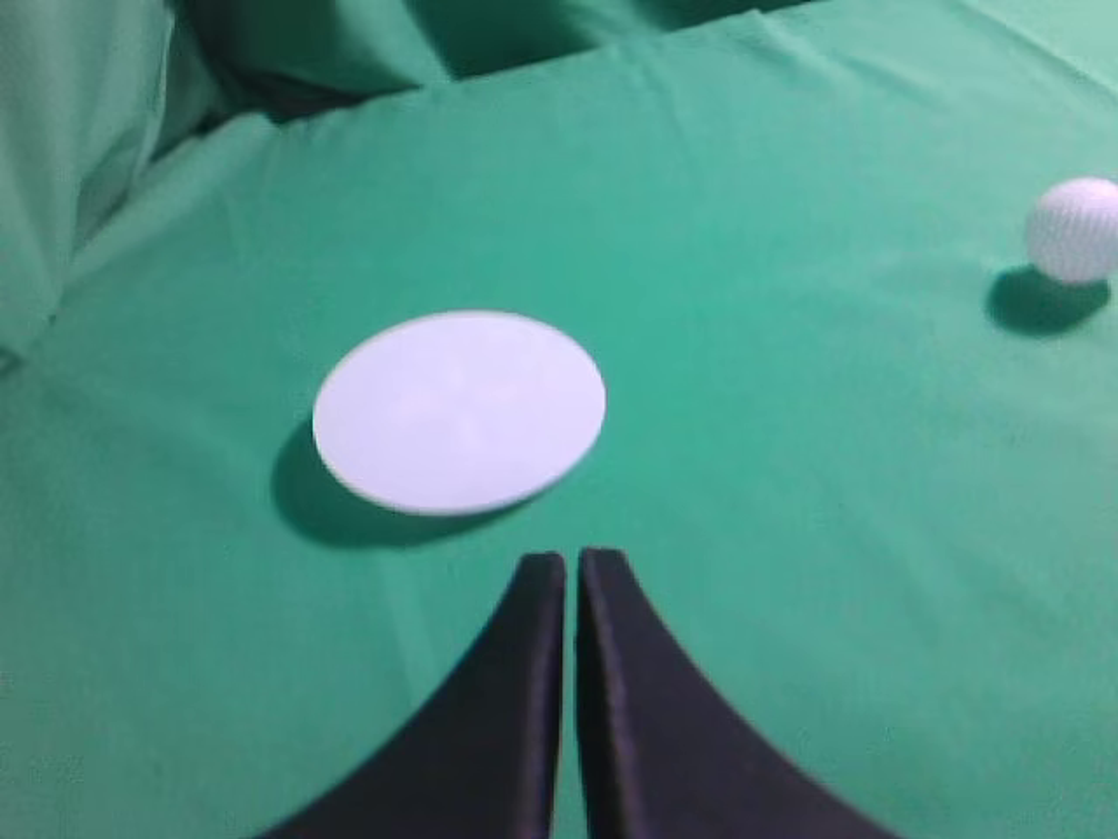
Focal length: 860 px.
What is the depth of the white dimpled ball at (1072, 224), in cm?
33.1
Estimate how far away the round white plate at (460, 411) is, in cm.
35.0
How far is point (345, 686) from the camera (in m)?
0.27
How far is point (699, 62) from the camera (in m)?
0.60
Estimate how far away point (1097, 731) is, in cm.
21.7
